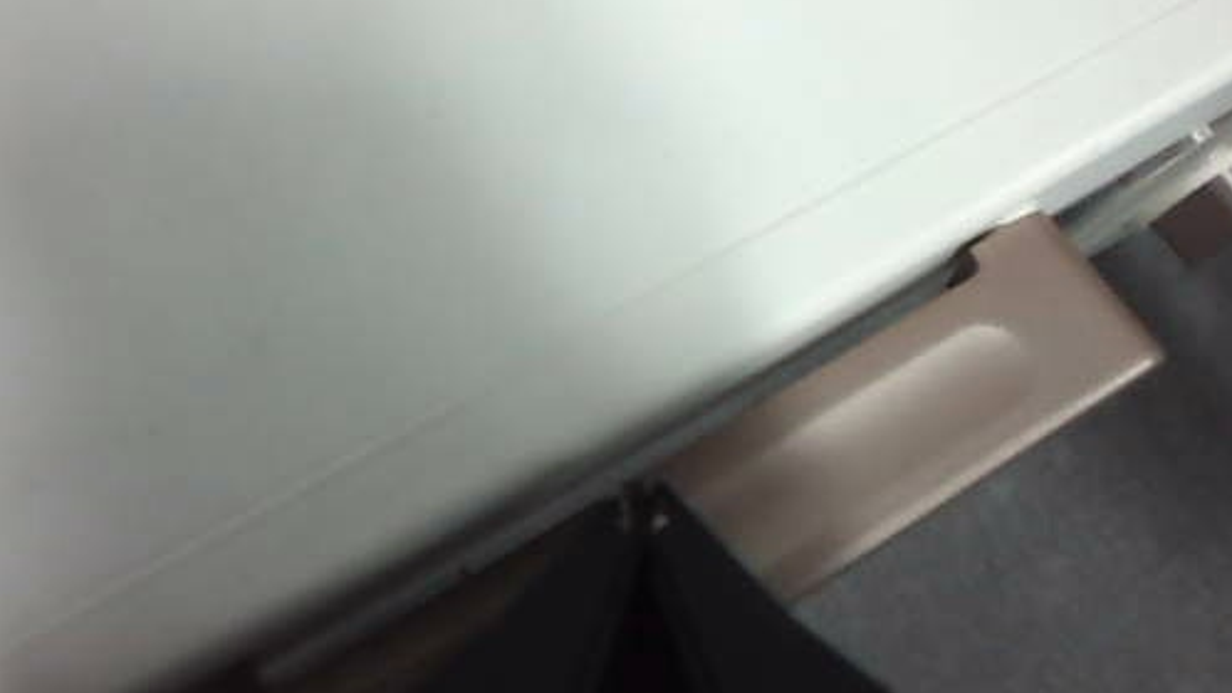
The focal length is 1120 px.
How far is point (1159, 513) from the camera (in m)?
0.345
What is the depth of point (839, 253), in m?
0.140
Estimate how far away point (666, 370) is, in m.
0.133
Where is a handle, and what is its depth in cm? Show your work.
Position in the image: (919, 436)
Edge pixels: (862, 342), (964, 486)
Size in the image = √((964 − 862)² + (486 − 342)²) = 176 px
True size ≈ 2.2 cm
Distance from the camera = focal length × true size / size in the image = 1120 × 2.2 / 176 = 14.0 cm
